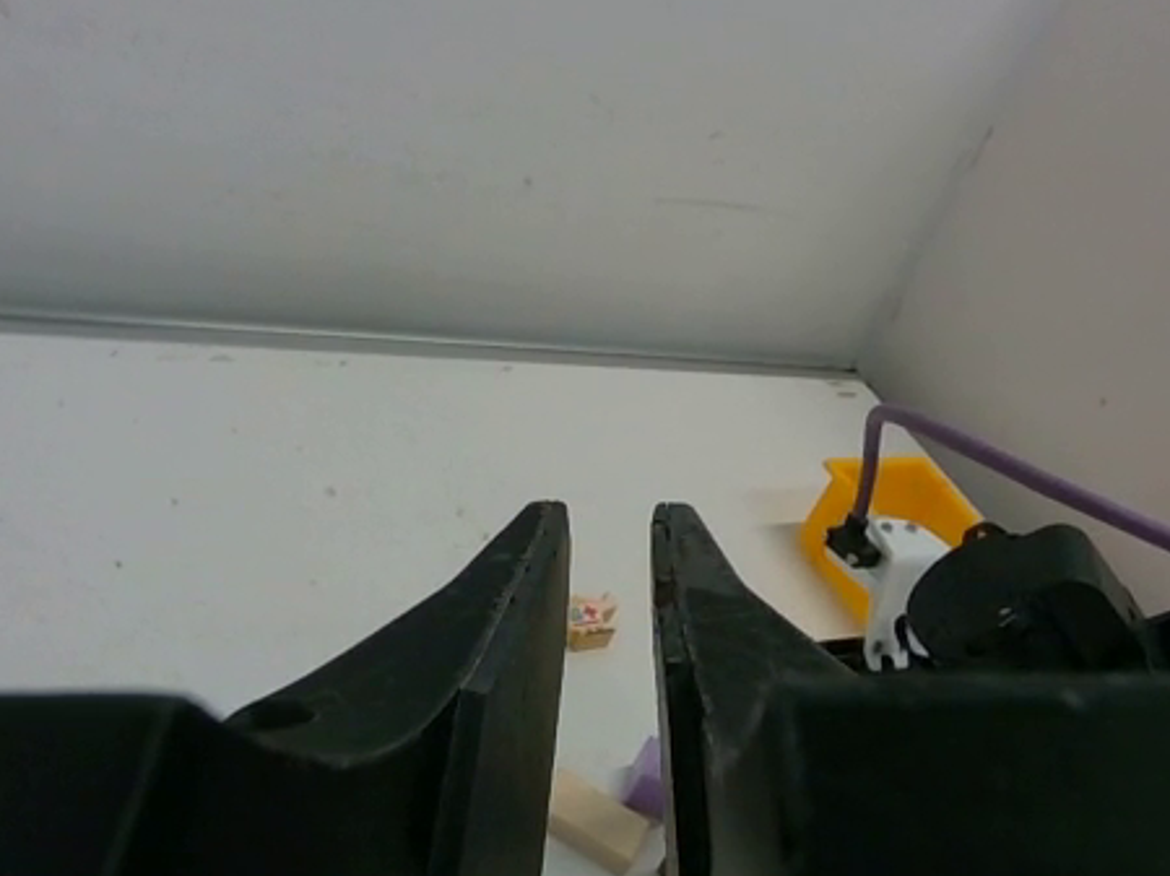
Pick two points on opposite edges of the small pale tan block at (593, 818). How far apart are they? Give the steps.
Physical span ≈ 3.1 cm
Edges: (574, 849), (607, 796)
Apparent span = √((607 - 574)² + (849 - 796)²) = 62 px
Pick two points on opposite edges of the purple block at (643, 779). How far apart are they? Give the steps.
Physical span ≈ 4.0 cm
Edges: (643, 744), (643, 814)
Apparent span = 814 - 744 = 70 px
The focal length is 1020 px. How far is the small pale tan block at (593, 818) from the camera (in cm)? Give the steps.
Distance = focal length × physical span / apparent span = 1020 × 3.1 / 62 = 51.0 cm
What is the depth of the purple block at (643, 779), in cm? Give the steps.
Distance = focal length × physical span / apparent span = 1020 × 4.0 / 70 = 58.3 cm
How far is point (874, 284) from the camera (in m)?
1.072
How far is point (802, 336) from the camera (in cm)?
107.5
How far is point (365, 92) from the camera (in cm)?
73.0
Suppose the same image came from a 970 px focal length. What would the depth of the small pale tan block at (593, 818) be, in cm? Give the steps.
Distance = focal length × physical span / apparent span = 970 × 3.1 / 62 = 48.5 cm
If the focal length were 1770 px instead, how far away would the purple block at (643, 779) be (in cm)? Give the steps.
Distance = focal length × physical span / apparent span = 1770 × 4.0 / 70 = 101.1 cm
